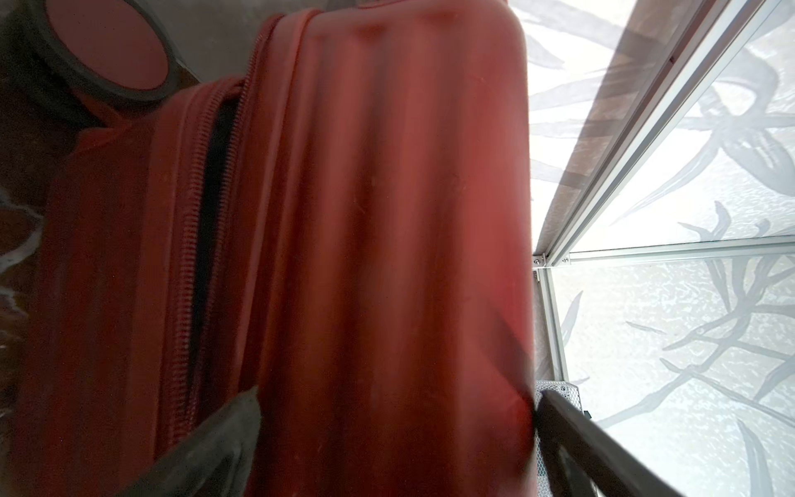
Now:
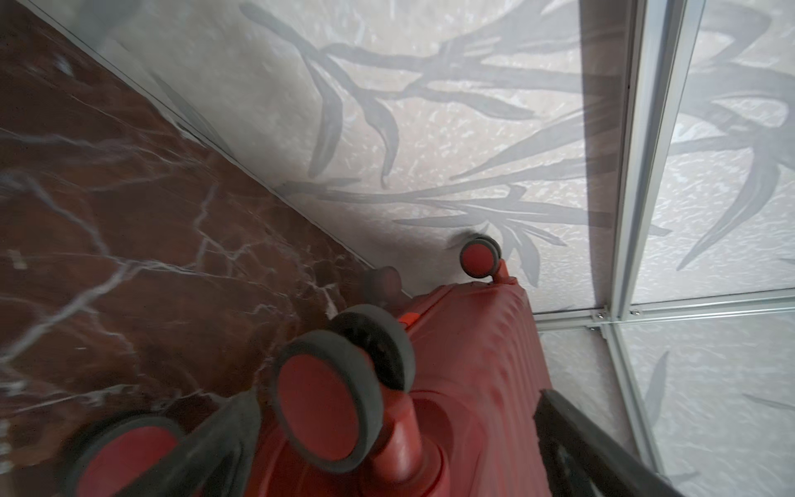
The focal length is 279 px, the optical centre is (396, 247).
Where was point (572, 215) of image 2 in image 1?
[550, 173]
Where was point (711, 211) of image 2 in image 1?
[655, 181]
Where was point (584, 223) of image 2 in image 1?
[557, 181]
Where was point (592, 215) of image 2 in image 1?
[566, 175]
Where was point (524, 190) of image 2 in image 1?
hidden
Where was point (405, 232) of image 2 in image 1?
hidden
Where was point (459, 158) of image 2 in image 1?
hidden
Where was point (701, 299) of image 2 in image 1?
[613, 250]
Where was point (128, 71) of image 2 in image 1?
out of view
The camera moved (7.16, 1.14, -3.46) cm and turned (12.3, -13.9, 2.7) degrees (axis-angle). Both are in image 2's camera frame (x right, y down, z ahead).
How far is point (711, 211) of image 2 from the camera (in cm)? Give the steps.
Match in image 1: (655, 181)
Lens distortion: small
With the camera's turn undone = (655, 181) rotated by (-12.3, 13.9, -2.7) degrees = (802, 214)
Shift in x = 802 - 711 = 91 px
Pixels from centre = 802 - 396 = 406 px
Depth = (focal length · move right - pixels from centre · move ahead) / shift = (279 · 7.16 - 406 · (-3.46)) / 91 = (1997.64 - (-1404.76)) / 91 = 3402.4 / 91 = 37.4 cm
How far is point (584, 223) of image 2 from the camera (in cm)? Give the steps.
Match in image 1: (557, 181)
Lens distortion: small
With the camera's turn undone = (557, 181) rotated by (-12.3, 13.9, -2.7) degrees = (654, 225)
Shift in x = 654 - 584 = 70 px
Pixels from centre = 654 - 396 = 258 px
Depth = (focal length · move right - pixels from centre · move ahead) / shift = (279 · 7.16 - 258 · (-3.46)) / 70 = (1997.64 - (-892.68)) / 70 = 2890.32 / 70 = 41.3 cm
